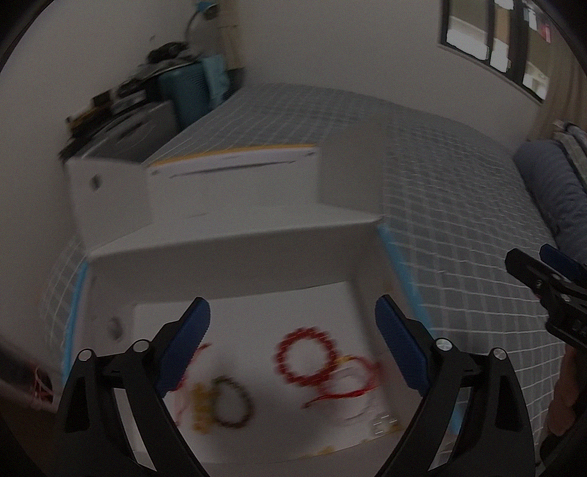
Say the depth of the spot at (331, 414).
That's 19.3 centimetres.
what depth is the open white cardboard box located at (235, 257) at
It's 22.2 centimetres away.
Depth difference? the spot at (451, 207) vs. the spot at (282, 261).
Estimated 20.5 centimetres.
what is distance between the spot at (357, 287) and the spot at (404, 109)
That's roughly 94.8 centimetres.
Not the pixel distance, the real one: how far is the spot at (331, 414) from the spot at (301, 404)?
Straight line: 3.7 centimetres.
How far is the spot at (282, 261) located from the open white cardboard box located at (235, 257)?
Best guess: 5.2 centimetres.
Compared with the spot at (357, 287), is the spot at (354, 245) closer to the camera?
Yes
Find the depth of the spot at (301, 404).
It's roughly 20.2 centimetres from the lens.
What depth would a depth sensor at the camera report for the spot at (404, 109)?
81.5 centimetres or so.
